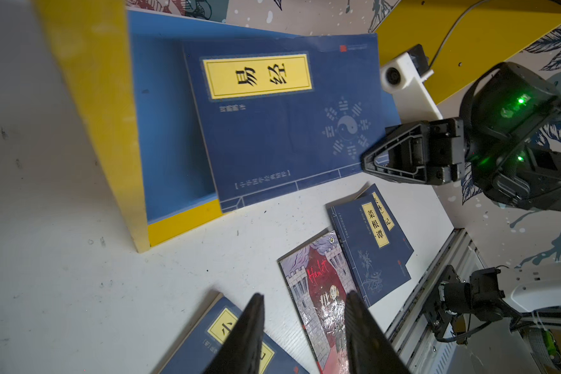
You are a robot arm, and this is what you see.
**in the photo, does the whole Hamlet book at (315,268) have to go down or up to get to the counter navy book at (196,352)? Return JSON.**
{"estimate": "down"}

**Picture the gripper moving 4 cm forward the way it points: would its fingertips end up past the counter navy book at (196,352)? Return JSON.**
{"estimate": false}

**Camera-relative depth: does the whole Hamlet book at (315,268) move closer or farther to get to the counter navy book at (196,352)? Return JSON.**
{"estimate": "closer"}

